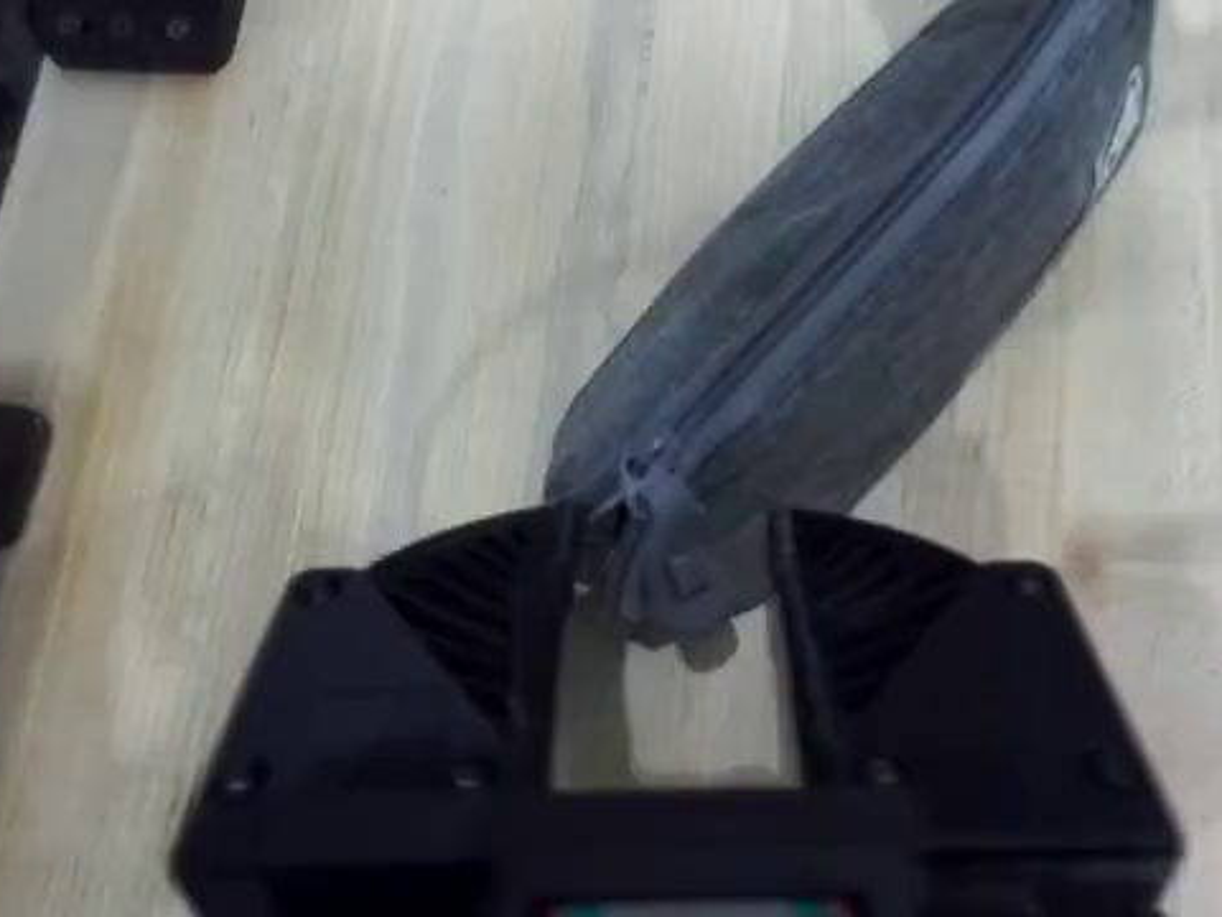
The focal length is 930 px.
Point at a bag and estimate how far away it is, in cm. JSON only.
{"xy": [849, 291], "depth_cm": 19.7}
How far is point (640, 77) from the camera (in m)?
0.320
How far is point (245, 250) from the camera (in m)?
0.314
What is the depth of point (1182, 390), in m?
0.279
